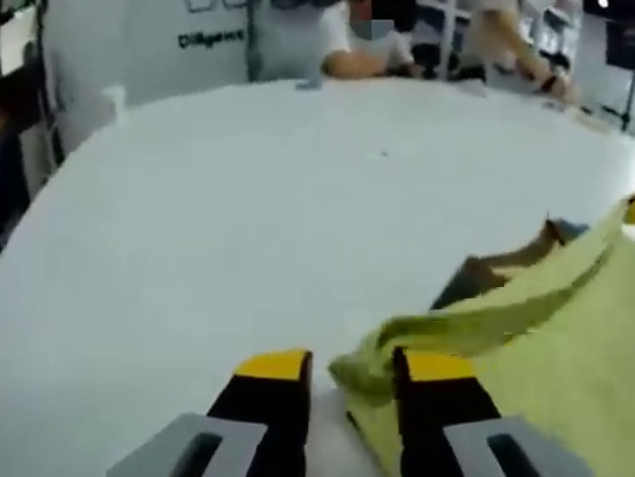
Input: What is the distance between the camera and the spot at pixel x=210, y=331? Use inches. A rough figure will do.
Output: Around 6 inches.
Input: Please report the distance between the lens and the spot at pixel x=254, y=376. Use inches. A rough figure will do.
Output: Around 3 inches.
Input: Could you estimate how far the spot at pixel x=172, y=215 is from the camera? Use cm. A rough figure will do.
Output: Around 25 centimeters.
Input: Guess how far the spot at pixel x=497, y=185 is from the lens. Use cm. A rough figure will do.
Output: Around 32 centimeters.
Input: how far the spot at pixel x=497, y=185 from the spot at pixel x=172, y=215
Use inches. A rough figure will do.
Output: Around 14 inches.
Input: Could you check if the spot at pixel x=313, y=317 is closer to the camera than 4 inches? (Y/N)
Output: N.
